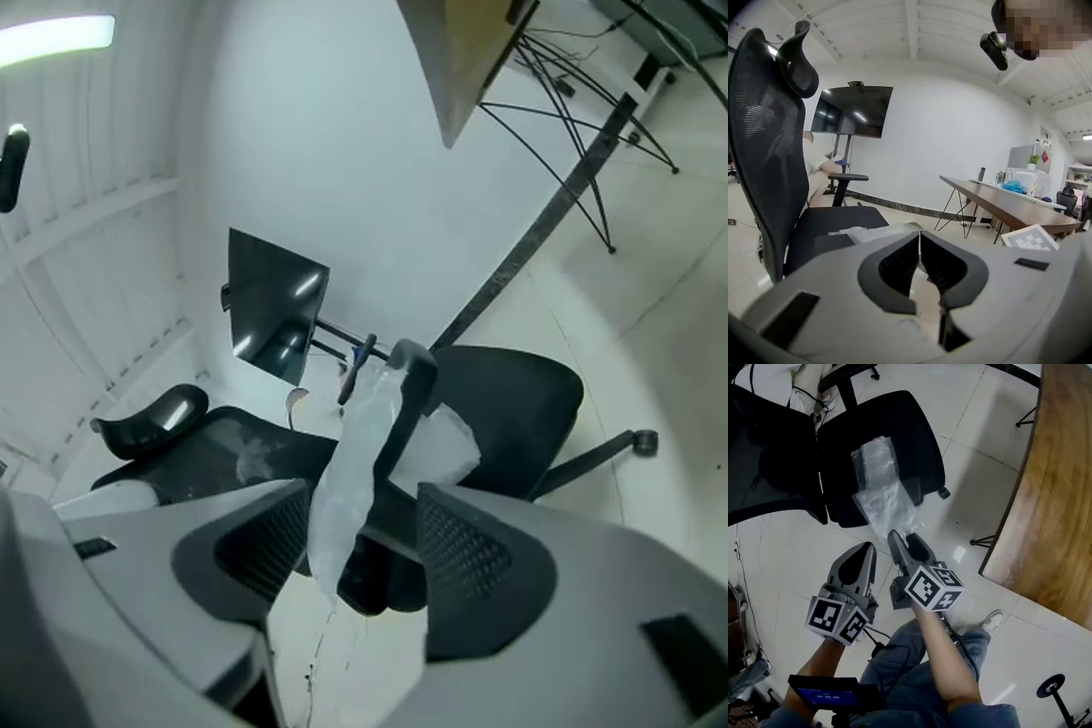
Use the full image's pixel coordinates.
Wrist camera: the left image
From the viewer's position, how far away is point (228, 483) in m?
0.42

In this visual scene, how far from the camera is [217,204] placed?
4.642ft

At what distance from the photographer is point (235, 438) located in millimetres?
550

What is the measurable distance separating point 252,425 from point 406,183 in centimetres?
135.9

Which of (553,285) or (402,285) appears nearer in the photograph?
(553,285)

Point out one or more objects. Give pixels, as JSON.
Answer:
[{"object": "bag", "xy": [351, 458]}]

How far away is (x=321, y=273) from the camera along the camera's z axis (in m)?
1.23

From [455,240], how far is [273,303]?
1.19 m

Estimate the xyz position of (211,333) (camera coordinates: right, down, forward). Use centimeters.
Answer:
(-187.5, -37.9, 257.5)

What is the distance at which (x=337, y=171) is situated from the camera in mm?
1112

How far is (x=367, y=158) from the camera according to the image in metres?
1.03

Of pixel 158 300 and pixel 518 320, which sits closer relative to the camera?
pixel 518 320

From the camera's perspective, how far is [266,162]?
44.88 inches

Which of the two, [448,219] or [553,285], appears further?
[448,219]

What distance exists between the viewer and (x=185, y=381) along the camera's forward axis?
3019mm

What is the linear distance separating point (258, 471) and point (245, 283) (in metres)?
1.32

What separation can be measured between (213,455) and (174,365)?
310.6 centimetres

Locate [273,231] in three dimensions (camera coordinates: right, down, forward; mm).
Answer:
(-650, -949, 1488)
